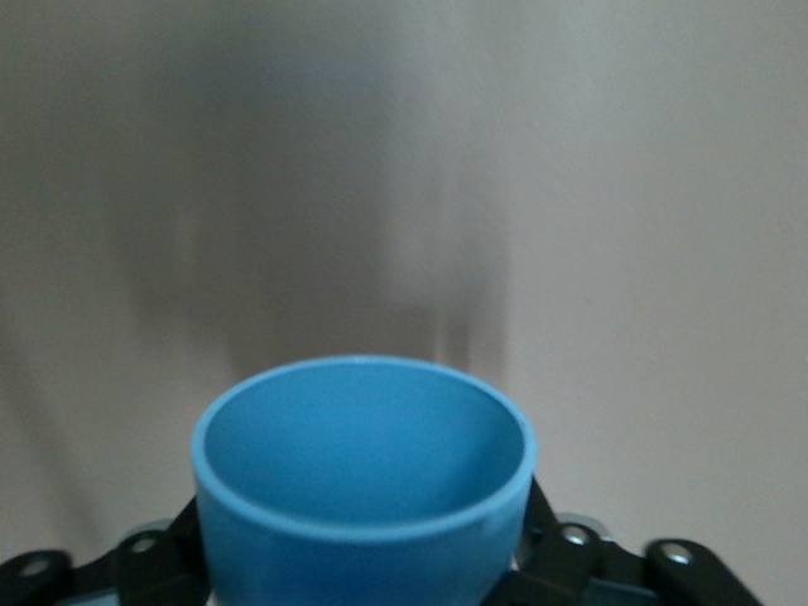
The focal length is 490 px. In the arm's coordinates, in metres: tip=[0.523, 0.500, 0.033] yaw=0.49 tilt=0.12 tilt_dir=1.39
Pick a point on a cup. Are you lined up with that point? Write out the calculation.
Cup: at (364, 481)
Going straight down, the gripper lands at: (374, 482)
Error right in the image ≈ -0.004 m
Error up in the image ≈ 0.005 m
Image right, in the arm's axes = (cos(yaw), sin(yaw)) = (cos(0.49), sin(0.49)) = (0.882, 0.471)
Image up, in the arm's axes = (-sin(yaw), cos(yaw)) = (-0.471, 0.882)
Move = error right * image right + error up * image up = -0.004 * (0.882, 0.471) + 0.005 * (-0.471, 0.882) = (-0.006, 0.003) m
Target = tip + move = (0.523, 0.500) + (-0.006, 0.003) = (0.517, 0.503) m
Distance to move = sqrt((-0.006)^2 + 0.003^2) = 0.007 m
Lined up (within 0.02 m)? 0.007 < 0.02, so yes
